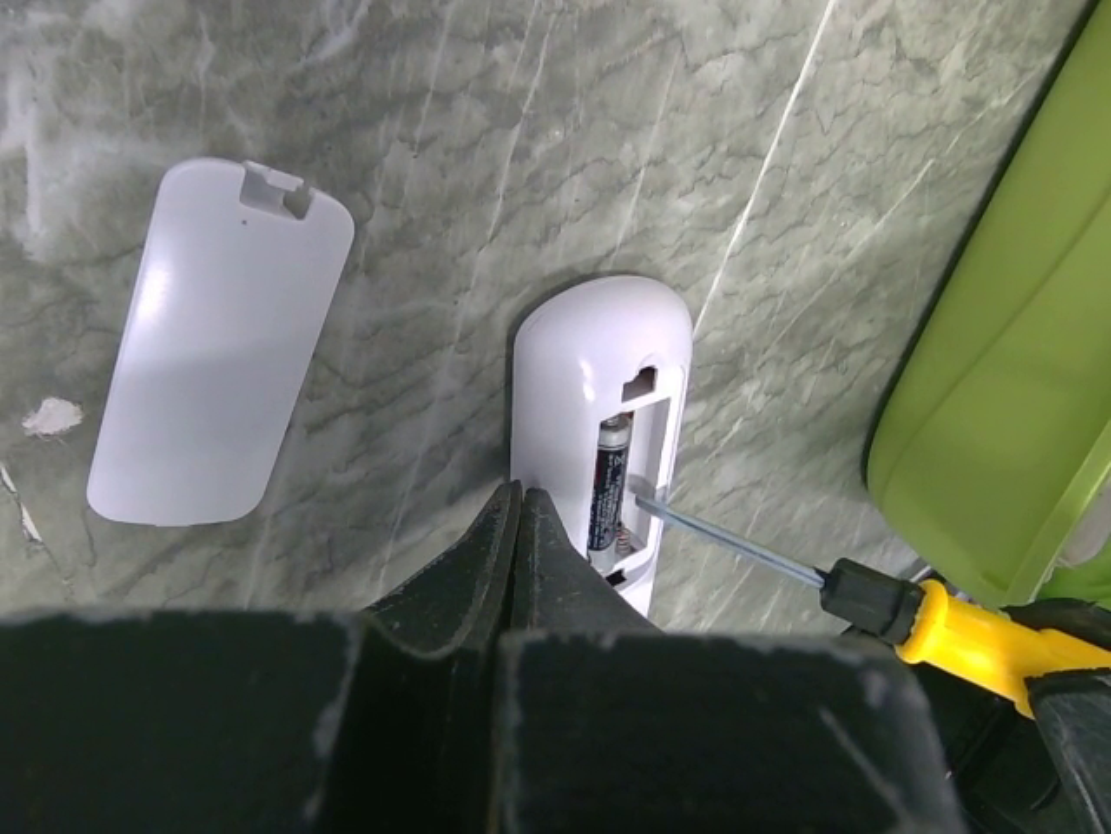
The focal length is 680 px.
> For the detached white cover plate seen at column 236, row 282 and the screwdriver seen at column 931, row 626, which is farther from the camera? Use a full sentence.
When the detached white cover plate seen at column 236, row 282 and the screwdriver seen at column 931, row 626 are compared by camera distance, the farther is the screwdriver.
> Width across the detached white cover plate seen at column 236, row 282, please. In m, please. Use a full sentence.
Side to side, the width of the detached white cover plate seen at column 236, row 282 is about 0.027 m.
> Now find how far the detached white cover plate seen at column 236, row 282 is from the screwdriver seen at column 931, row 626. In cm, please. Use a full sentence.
The vector from the screwdriver seen at column 931, row 626 to the detached white cover plate seen at column 236, row 282 has a length of 14.7 cm.
